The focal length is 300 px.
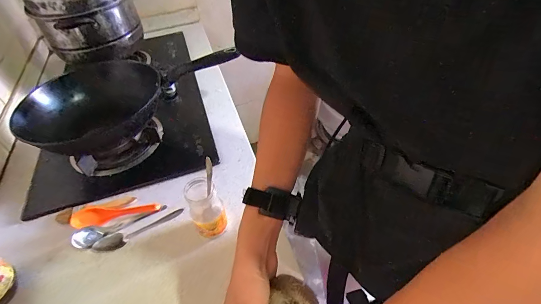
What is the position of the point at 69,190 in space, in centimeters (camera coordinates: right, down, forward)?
(-48.4, 9.2, 73.2)

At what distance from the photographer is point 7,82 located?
2.834 feet

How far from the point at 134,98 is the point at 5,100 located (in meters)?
0.33

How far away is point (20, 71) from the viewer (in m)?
0.94

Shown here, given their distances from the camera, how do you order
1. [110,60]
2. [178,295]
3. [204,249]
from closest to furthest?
1. [178,295]
2. [204,249]
3. [110,60]

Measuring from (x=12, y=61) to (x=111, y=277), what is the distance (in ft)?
2.59

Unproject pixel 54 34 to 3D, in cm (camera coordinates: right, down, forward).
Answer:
(-56.0, -30.4, 78.5)

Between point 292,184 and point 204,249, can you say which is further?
point 204,249

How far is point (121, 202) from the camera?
643mm

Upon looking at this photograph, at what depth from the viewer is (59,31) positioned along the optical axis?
772mm

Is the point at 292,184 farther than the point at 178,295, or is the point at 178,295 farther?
the point at 178,295

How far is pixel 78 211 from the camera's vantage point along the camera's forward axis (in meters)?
0.62

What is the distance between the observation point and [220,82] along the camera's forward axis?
3.164 feet

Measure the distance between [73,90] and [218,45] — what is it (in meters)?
0.69

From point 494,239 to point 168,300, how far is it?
19.17 inches

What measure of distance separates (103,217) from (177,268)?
7.89 inches

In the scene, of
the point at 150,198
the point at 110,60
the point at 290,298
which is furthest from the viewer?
the point at 110,60

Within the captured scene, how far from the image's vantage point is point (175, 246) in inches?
22.84

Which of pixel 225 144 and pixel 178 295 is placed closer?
pixel 178 295

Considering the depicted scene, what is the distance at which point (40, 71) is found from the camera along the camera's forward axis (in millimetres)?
1032

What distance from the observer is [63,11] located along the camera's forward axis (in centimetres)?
75.7

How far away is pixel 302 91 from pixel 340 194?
0.464 ft

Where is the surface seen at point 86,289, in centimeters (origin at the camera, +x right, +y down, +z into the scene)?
(-32.6, 24.3, 53.6)
